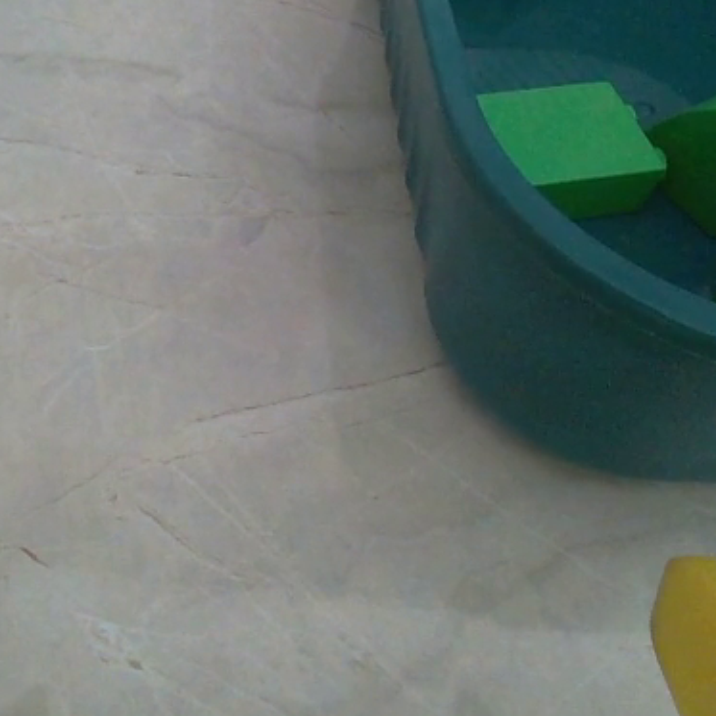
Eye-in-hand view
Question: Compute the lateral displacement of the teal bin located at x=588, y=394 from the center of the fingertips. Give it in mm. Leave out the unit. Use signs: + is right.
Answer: +51

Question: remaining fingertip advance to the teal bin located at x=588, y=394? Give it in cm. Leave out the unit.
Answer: 3.6

